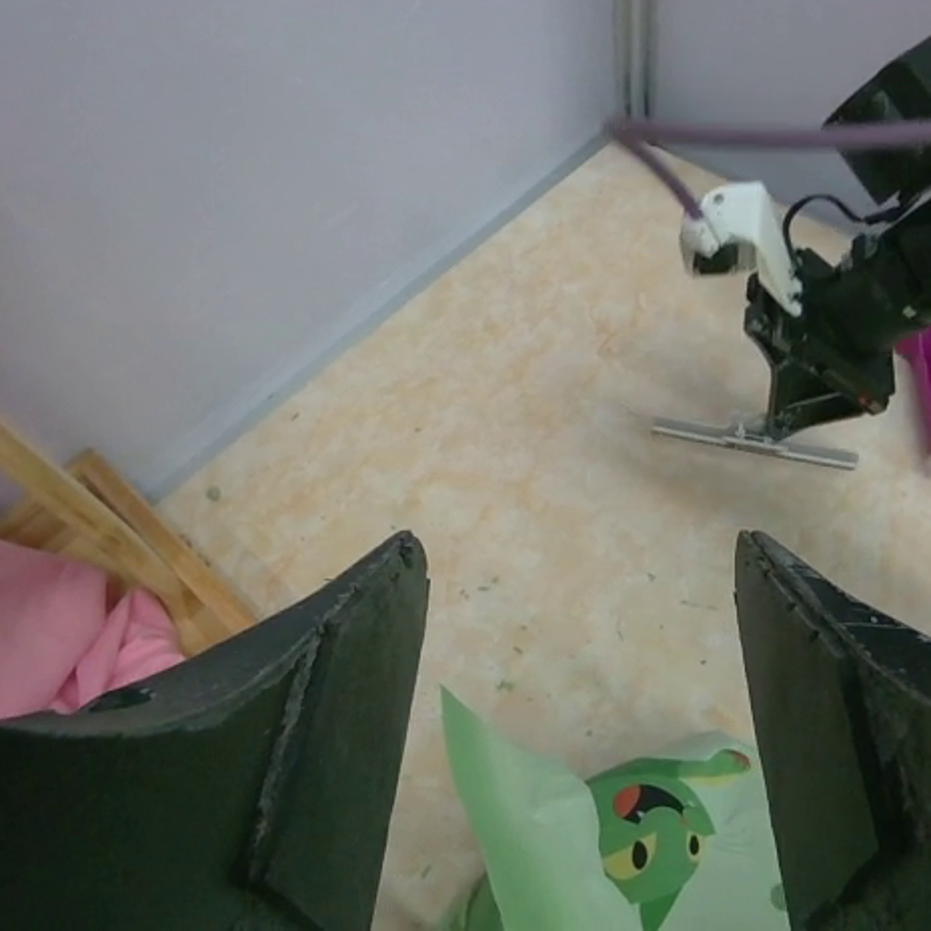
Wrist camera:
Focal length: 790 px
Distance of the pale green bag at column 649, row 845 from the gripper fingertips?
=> 24.2 cm
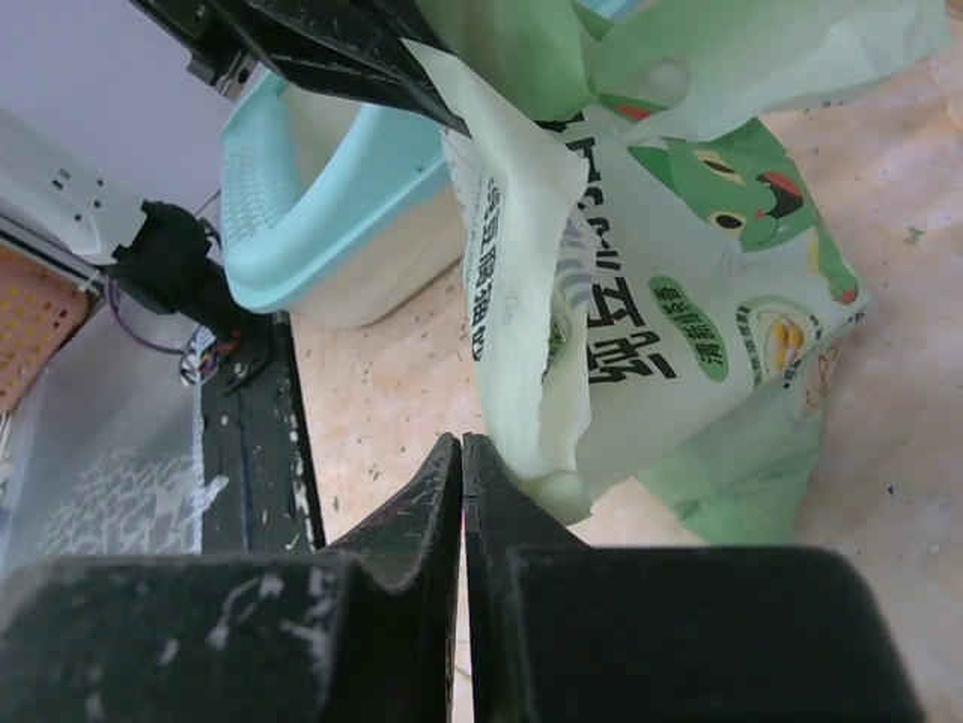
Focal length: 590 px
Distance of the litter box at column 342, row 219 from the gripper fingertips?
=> 28.5 cm
